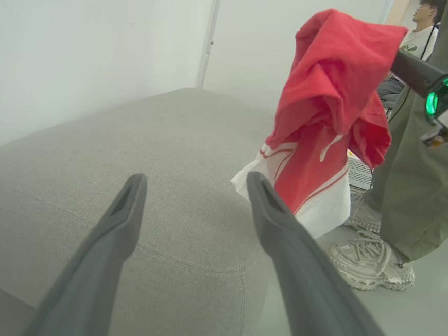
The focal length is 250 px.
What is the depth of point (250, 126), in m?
0.781
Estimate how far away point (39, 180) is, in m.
0.403
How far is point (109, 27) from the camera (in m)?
0.811
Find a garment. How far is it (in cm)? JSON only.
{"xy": [424, 195], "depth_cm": 68.6}
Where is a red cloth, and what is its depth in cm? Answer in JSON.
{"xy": [330, 105], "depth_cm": 16.9}
